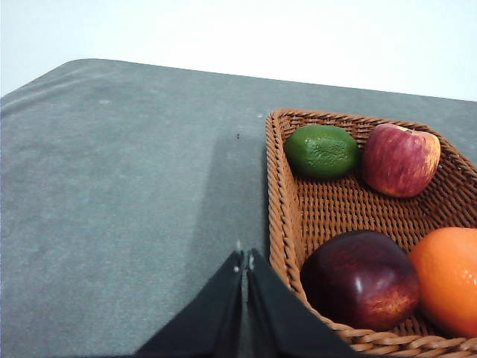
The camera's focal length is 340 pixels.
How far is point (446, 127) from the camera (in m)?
0.577
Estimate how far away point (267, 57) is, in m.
0.704
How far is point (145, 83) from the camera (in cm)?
61.8
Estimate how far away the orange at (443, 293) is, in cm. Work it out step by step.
Physical size ~ 6.6 cm
Endpoints: (443, 228), (443, 329)
Size in the image = 329 - 228 = 101 px
Depth = focal length * physical size / size in the image = 340 * 6.6 / 101 = 22.2 cm
